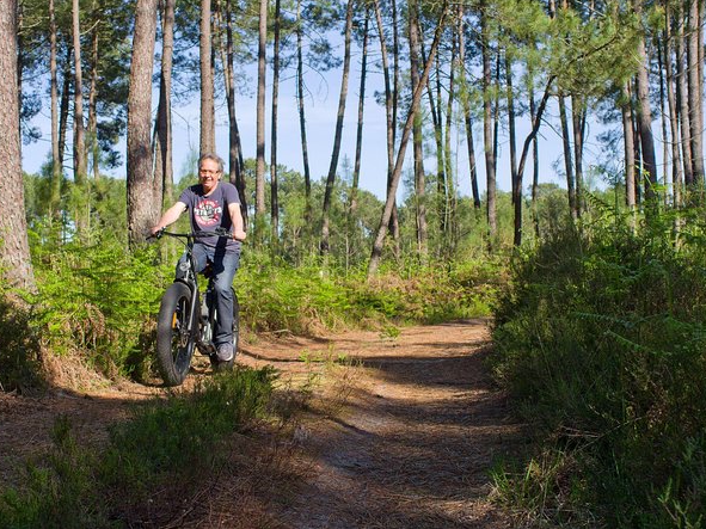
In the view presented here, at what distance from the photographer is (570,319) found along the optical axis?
16.6 feet

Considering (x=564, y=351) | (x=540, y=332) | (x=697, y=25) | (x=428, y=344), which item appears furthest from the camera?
(x=697, y=25)

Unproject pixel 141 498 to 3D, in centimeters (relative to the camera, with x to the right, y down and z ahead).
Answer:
(-90, 100, 290)

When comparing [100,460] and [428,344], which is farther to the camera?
[428,344]

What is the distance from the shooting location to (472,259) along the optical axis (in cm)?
1661

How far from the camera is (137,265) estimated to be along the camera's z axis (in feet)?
20.6

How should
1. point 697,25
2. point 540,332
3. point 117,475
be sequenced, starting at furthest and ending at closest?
point 697,25 → point 540,332 → point 117,475

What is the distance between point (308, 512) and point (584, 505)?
130 cm

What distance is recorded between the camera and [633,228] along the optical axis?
5739 millimetres

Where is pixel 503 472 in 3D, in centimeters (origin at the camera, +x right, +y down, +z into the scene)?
(74, 103, 331)

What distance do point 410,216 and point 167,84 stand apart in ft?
157

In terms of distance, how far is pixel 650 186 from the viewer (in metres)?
5.09

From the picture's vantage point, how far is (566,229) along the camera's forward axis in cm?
741

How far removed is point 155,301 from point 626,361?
4157 mm

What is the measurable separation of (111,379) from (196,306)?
37.2 inches

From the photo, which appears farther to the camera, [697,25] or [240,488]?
[697,25]

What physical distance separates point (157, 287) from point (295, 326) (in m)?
3.92

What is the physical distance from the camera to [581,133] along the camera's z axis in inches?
1152

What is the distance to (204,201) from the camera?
6028 millimetres

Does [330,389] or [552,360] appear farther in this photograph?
[330,389]

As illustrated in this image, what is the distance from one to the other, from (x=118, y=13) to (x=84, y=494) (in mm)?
31745

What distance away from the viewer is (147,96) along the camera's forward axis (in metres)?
9.54

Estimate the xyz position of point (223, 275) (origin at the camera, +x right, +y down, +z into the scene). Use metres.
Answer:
(-1.15, 0.10, 6.03)
